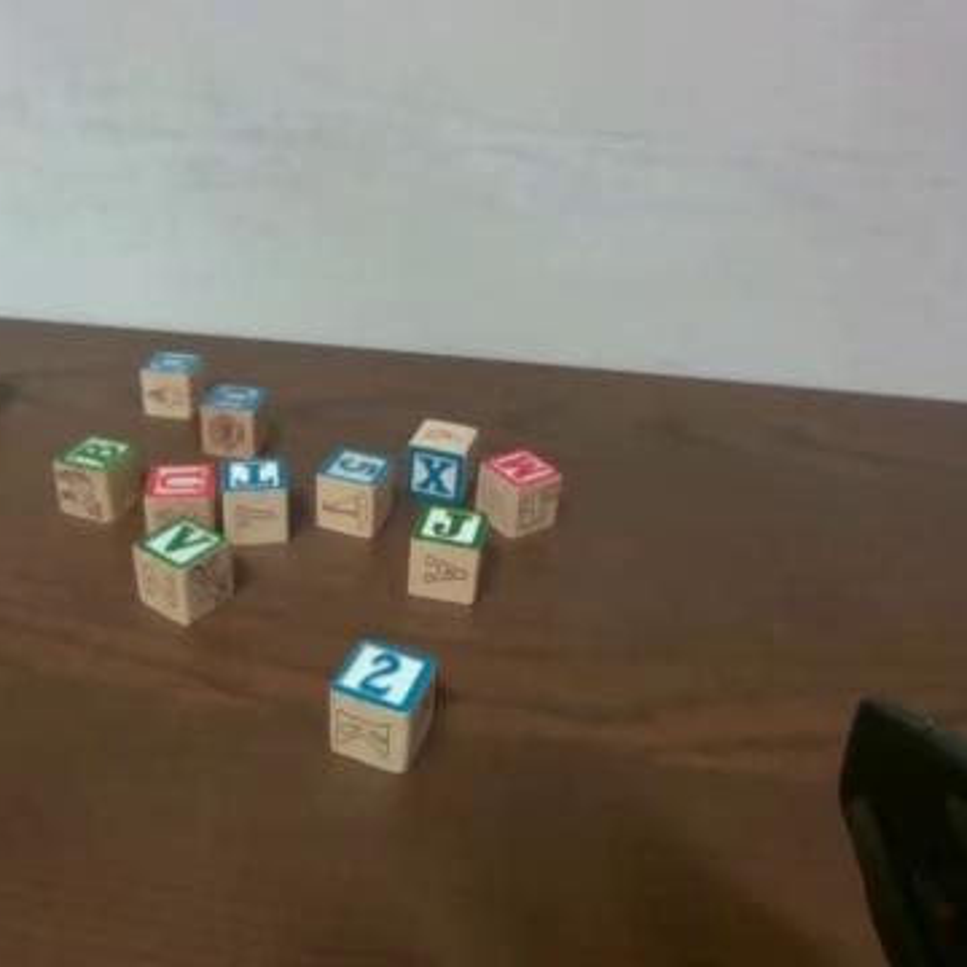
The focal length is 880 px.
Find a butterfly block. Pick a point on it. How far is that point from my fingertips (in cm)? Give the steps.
Where the fingertips would meet: pixel (376, 799), depth ≈ 9.5 cm
Butterfly block: pixel (181, 551), depth ≈ 36.1 cm
Forward = object depth − fingertip depth = 36.1 − 9.5 = 26.6 cm
Right of the fingertips ≈ -8.1 cm
Down from the fingertips ≈ -0.5 cm
Straight-line distance = √(forward² + right² + down²) = √(26.6² + (-8.1)² + (-0.5)²) = 27.8 cm
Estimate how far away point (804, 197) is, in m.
0.53
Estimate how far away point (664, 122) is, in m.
0.52
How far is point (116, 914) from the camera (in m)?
0.26
